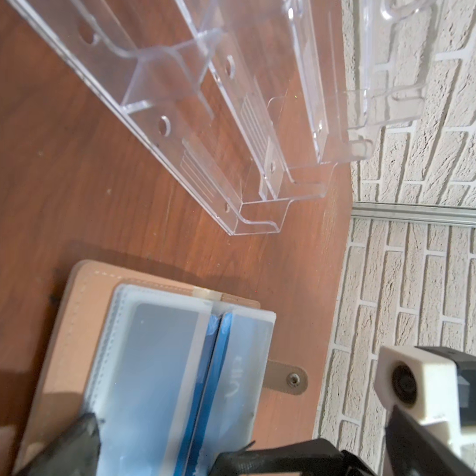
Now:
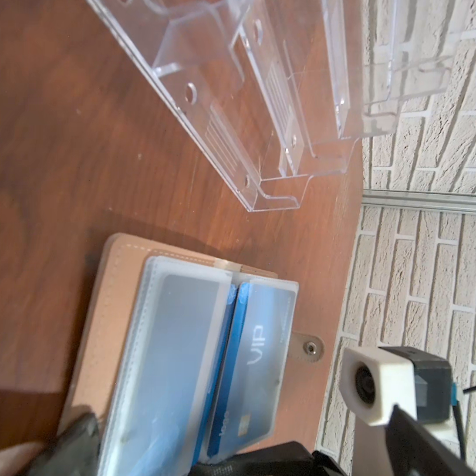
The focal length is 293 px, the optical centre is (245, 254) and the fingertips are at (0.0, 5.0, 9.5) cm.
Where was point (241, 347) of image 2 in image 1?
[220, 379]
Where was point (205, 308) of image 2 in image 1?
[182, 337]
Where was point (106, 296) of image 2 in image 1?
[70, 324]
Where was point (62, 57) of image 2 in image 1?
[22, 101]
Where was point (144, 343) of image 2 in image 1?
[111, 375]
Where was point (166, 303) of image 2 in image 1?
[138, 332]
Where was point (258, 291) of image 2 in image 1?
[239, 321]
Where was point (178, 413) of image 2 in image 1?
[150, 450]
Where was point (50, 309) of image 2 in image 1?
[9, 353]
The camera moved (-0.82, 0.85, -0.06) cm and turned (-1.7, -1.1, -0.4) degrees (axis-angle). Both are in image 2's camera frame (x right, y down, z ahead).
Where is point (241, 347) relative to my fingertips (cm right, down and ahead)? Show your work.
Same point in image 1: (220, 379)
Lens distortion: small, but non-square pixels can throw off triangulation
Depth ≈ 15.5 cm
Right of the camera ≈ -0.2 cm
Down from the camera ≈ 4.6 cm
Offset = (right, down, depth) − fingertips = (-0.2, 4.6, 15.5) − (0.0, 5.0, 9.5) = (-0.2, -0.4, 6.0) cm
Would the fingertips close on that exact spot? no
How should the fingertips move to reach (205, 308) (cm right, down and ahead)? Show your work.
Same point in image 1: (182, 337)
Lens distortion: small, but non-square pixels can throw off triangulation
Depth ≈ 13.2 cm
Right of the camera = (x − centre x) × depth / focal length = (205 − 245) × 13.2 / 293 = -1.8 cm
Down from the camera = (y − centre y) × depth / focal length = (308 − 254) × 13.2 / 293 = 2.4 cm
Offset = (right, down, depth) − fingertips = (-1.8, 2.4, 13.2) − (0.0, 5.0, 9.5) = (-1.8, -2.6, 3.7) cm
Would the fingertips close on that exact spot? no
